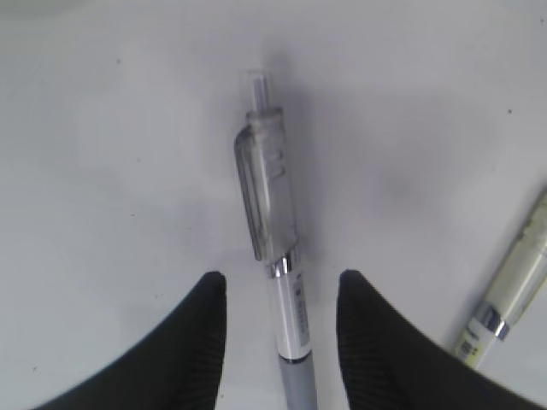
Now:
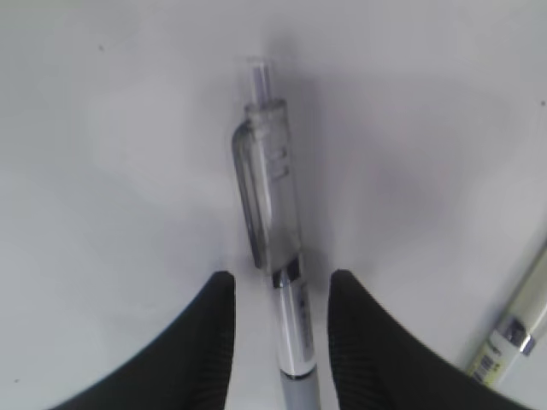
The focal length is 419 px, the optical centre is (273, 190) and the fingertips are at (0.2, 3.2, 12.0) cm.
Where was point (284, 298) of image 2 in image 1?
[282, 287]
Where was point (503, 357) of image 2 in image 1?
[481, 342]
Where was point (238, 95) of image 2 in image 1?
[239, 104]
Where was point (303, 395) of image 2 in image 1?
[300, 378]
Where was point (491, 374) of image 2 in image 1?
[470, 358]
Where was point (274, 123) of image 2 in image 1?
[272, 128]
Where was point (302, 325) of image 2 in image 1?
[298, 312]
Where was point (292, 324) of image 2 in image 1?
[289, 311]
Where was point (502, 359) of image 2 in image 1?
[480, 343]
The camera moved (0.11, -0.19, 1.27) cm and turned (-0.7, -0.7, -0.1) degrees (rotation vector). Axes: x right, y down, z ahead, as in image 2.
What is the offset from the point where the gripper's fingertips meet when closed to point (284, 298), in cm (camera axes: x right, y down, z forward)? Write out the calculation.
In image 1: (282, 287)
Lens distortion: small
Corrected for the turn = (282, 287) rotated by (0.7, 0.7, 0.1) degrees = (287, 282)
Parallax in y = 282 - 298 = -16 px
Pixels from centre = 282 - 190 = 92 px
Depth = (focal length * move down - pixels from centre * move ahead) / parallax = (419 * (-0.19) - 92 * 1.27) / (-16) = (-79.61 - 116.84) / (-16) = -196.45 / (-16) = 12.3 cm
Right of the camera = (x - centre x) * depth / focal length = (284 - 273) * 12.3 / 419 = 0.3 cm
Down from the camera = (y - centre y) * depth / focal length = (298 - 190) * 12.3 / 419 = 3.2 cm
From the fingertips = (right, down, depth) - fingertips = (0.3, 3.2, 12.3) - (0.2, 3.2, 12.0) = (0.1, 0.0, 0.3) cm
If I closed now, would that point be between the fingertips? yes
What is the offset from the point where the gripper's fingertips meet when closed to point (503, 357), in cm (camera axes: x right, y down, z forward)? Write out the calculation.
In image 1: (481, 342)
Lens distortion: small
Corrected for the turn = (481, 342) rotated by (0.7, 0.7, 0.1) degrees = (486, 338)
Parallax in y = 338 - 357 = -19 px
Pixels from centre = 338 - 190 = 148 px
Depth = (focal length * move down - pixels from centre * move ahead) / parallax = (419 * (-0.19) - 148 * 1.27) / (-19) = (-79.61 - 187.96) / (-19) = -267.57 / (-19) = 14.1 cm
Right of the camera ≈ 7.6 cm
Down from the camera ≈ 5.5 cm
From the fingertips = (right, down, depth) - fingertips = (7.6, 5.5, 14.1) - (0.2, 3.2, 12.0) = (7.4, 2.3, 2.1) cm
If I closed now, would that point be between the fingertips? no
